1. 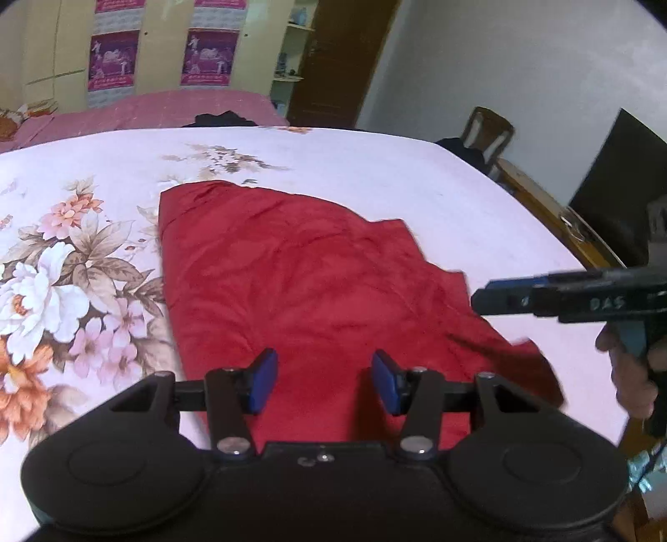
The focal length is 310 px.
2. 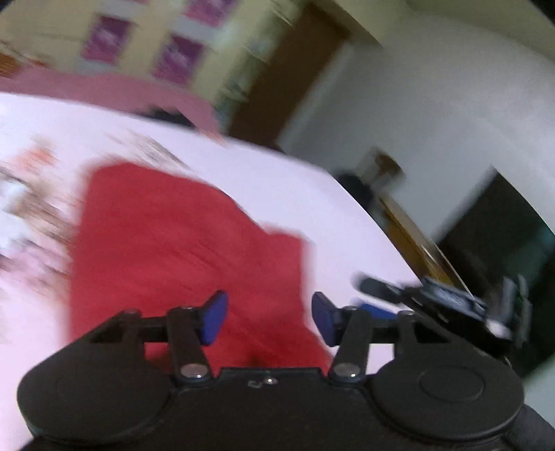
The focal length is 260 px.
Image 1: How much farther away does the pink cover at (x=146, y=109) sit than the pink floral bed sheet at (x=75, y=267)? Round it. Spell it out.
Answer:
Ninety-three centimetres.
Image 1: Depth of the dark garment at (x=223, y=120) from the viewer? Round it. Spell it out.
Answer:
Ninety-eight centimetres.
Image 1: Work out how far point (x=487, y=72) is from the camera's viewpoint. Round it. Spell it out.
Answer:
One hundred sixty-three centimetres.
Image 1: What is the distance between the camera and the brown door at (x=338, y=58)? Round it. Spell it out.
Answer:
Two hundred thirty-nine centimetres.
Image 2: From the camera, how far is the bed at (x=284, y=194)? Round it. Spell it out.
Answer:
Fifty-nine centimetres.
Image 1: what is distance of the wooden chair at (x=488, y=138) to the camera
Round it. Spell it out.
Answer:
One hundred seventy-nine centimetres.
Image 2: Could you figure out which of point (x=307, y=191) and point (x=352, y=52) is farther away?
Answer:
Point (x=352, y=52).
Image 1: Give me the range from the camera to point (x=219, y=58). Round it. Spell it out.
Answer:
One hundred seventy centimetres.
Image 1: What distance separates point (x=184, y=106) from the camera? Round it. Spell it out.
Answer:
One hundred twenty-six centimetres.
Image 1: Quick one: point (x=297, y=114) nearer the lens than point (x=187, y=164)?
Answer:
No.
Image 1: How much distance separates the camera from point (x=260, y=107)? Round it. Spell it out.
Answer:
One hundred forty-three centimetres.
